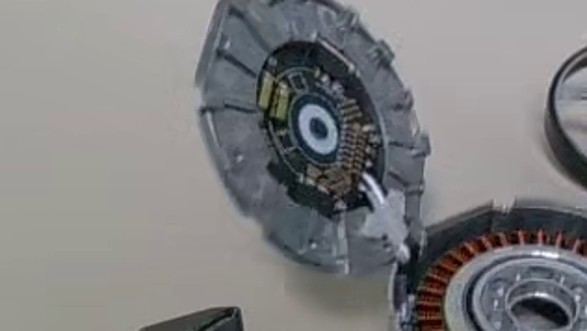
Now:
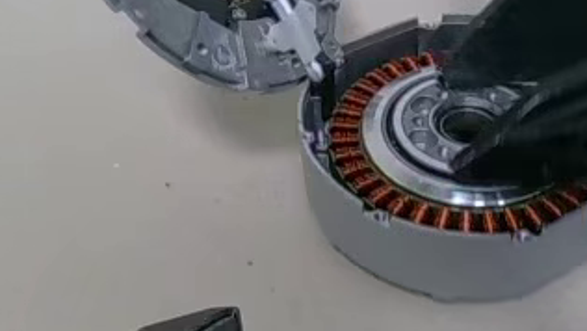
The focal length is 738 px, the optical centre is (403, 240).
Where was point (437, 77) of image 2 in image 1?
[511, 258]
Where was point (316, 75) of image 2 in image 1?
[404, 257]
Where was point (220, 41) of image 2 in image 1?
[324, 233]
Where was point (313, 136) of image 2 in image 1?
[400, 315]
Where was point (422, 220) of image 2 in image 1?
out of view
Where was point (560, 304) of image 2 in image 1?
out of view
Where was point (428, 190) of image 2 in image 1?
out of view
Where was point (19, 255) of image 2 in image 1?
out of view
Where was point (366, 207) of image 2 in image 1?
out of view
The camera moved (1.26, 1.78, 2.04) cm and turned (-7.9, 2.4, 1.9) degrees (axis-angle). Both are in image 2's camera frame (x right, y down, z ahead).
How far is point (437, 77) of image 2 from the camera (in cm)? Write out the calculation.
In image 1: (511, 258)
Lens distortion: small
Corrected for the turn = (511, 258) rotated by (7.9, -2.4, -1.9) degrees = (479, 153)
Disparity in y = 153 - 77 = 76 px
Pixels from centre = 153 - 240 = -87 px
Depth = (focal length * move down - pixels from centre * move ahead) / disparity = (738 * 1.78 - (-87) * 2.04) / 76 = (1313.64 - (-177.48)) / 76 = 1491.12 / 76 = 19.6 cm
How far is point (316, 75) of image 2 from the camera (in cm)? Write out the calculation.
In image 1: (404, 257)
Lens distortion: small
Corrected for the turn = (404, 257) rotated by (7.9, -2.4, -1.9) degrees = (372, 155)
Disparity in y = 155 - 75 = 80 px
Pixels from centre = 155 - 240 = -85 px
Depth = (focal length * move down - pixels from centre * move ahead) / disparity = (738 * 1.78 - (-85) * 2.04) / 80 = (1313.64 - (-173.4)) / 80 = 1487.04 / 80 = 18.6 cm
